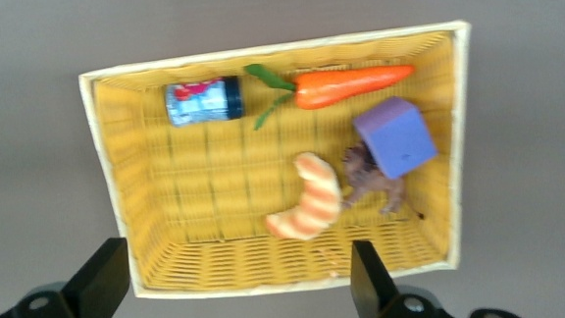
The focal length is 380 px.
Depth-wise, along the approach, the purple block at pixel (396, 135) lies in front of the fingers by 241 mm.
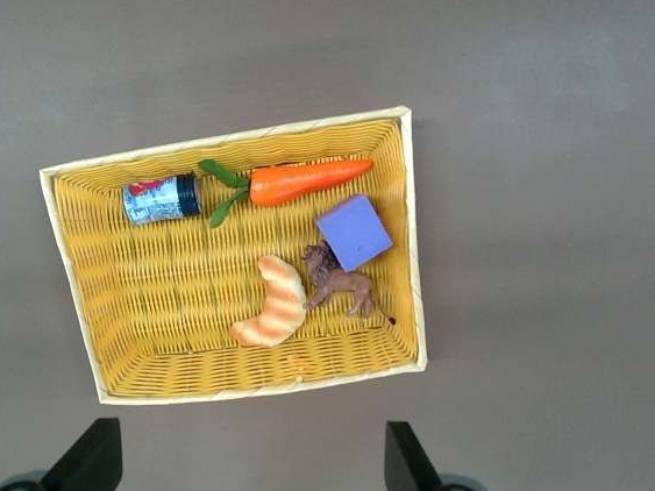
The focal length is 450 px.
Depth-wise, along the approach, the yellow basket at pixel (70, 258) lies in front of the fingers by 340 mm.
